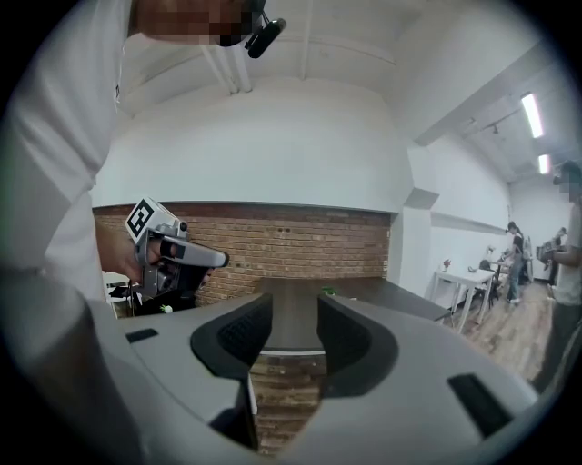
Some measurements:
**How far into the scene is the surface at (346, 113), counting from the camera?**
114.0 centimetres

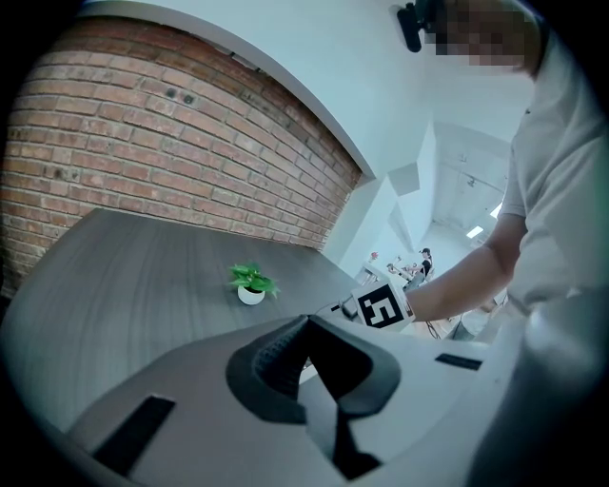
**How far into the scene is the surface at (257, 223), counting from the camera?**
68.4 centimetres

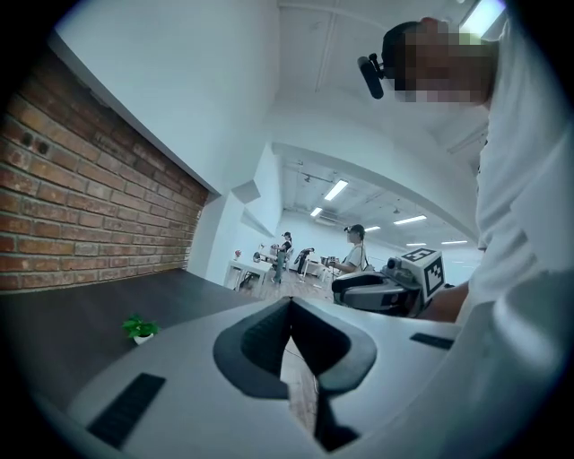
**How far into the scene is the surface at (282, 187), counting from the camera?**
392.6 centimetres

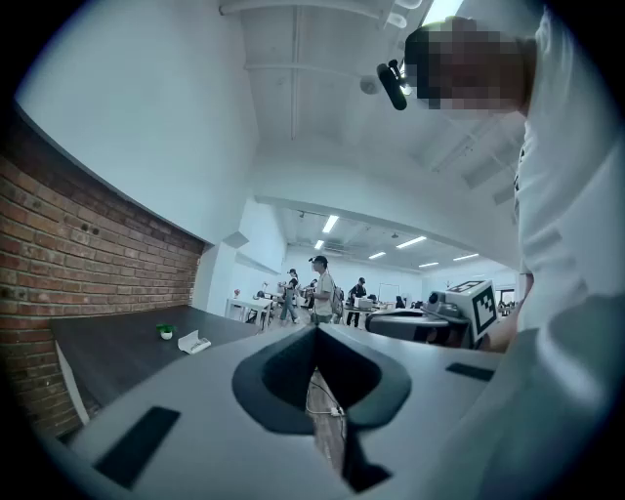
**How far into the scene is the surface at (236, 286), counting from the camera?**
236.6 centimetres

